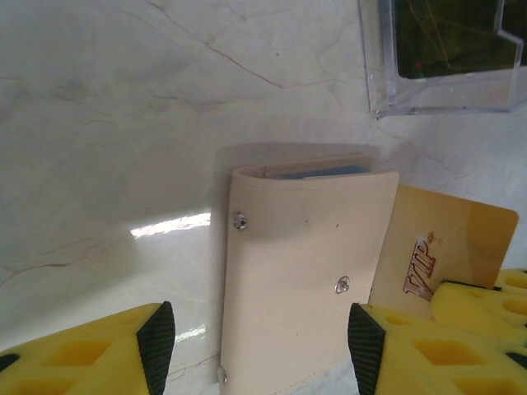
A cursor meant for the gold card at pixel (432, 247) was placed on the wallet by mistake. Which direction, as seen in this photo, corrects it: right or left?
right
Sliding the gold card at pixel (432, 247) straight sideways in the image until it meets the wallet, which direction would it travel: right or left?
left
